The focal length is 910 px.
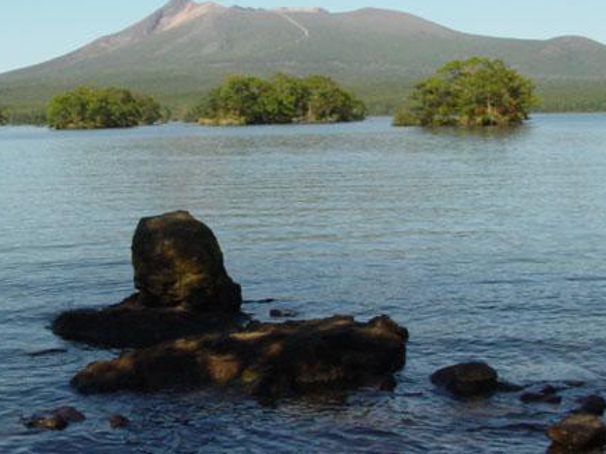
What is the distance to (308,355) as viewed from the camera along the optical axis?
14.6 meters

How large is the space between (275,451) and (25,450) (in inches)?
127

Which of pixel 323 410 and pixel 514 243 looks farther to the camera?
pixel 514 243

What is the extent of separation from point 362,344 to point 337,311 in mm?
4906

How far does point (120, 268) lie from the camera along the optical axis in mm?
25506

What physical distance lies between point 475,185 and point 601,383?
3650cm

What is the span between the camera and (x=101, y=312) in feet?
59.1

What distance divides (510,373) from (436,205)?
2576cm

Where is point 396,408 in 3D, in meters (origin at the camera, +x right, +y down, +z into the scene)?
(1.33, 2.63, 13.54)

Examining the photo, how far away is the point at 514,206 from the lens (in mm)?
40352

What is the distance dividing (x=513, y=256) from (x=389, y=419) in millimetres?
15141

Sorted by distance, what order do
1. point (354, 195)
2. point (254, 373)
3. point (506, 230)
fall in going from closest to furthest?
point (254, 373), point (506, 230), point (354, 195)

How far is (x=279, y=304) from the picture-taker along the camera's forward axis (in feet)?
68.6

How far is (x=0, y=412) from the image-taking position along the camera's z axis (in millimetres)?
13138

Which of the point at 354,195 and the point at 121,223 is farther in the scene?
the point at 354,195

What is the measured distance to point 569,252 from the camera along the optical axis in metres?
28.2

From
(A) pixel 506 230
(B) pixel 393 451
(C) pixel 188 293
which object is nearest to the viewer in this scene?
(B) pixel 393 451

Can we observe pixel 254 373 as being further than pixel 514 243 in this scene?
No

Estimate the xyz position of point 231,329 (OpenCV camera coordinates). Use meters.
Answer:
(-1.35, 1.93, 17.23)

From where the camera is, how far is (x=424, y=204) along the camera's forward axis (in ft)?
136

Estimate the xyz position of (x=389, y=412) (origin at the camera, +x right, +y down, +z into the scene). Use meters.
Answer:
(1.22, 2.66, 13.34)

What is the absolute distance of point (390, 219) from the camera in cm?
3633

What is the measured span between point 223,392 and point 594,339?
25.0ft
